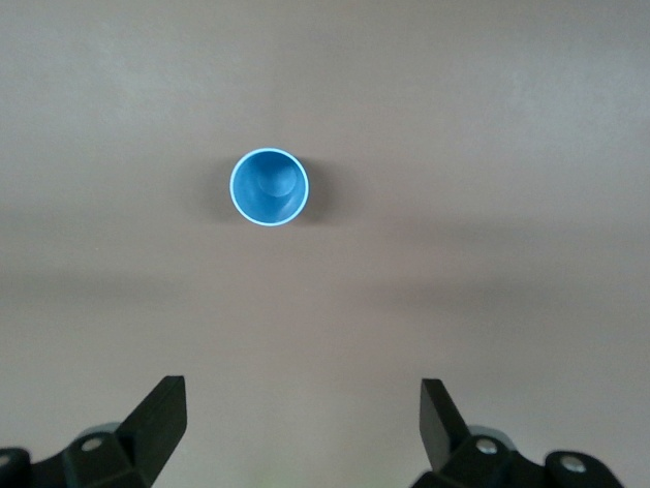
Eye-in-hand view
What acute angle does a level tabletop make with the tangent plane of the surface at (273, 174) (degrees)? 7
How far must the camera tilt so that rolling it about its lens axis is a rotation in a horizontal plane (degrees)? 15
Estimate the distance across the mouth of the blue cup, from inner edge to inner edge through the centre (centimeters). 7.3
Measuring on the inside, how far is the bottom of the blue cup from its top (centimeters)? 9.4
